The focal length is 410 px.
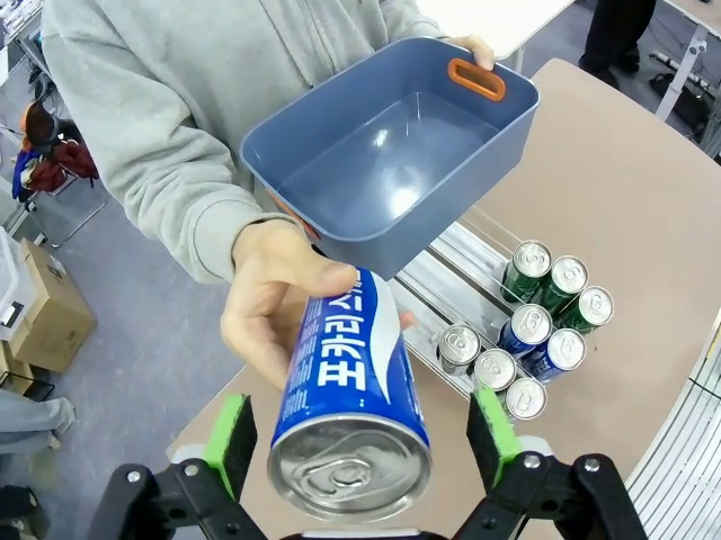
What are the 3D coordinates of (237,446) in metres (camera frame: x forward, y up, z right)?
(0.119, -0.056, -0.040)

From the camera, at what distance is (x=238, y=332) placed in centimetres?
24.2

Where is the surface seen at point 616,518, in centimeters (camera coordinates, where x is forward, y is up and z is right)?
(6.9, -5.8, 6.0)

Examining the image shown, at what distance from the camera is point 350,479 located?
14.1 centimetres

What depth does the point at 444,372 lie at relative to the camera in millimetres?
585

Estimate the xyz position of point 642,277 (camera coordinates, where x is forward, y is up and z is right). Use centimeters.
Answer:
(59.0, -0.8, 49.1)

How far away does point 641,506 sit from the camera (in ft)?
1.815

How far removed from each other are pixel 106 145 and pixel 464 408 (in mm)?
583

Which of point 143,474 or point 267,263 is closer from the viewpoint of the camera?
point 143,474

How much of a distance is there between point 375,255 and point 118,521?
0.968 ft

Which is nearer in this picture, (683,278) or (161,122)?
(161,122)

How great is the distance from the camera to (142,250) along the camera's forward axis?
74.17 inches

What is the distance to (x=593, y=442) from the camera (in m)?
0.514

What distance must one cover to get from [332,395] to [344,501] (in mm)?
50

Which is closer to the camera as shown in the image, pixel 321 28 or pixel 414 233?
pixel 414 233

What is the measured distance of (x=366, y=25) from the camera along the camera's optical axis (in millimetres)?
503

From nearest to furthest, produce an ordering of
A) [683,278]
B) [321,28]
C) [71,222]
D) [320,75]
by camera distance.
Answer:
[321,28] → [320,75] → [683,278] → [71,222]

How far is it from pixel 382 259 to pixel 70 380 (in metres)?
2.096

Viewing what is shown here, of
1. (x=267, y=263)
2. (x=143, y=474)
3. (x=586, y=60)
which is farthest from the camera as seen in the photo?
(x=586, y=60)

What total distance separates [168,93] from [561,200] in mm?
644

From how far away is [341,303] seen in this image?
198 mm

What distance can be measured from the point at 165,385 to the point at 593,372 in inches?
64.85

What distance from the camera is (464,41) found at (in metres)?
0.416
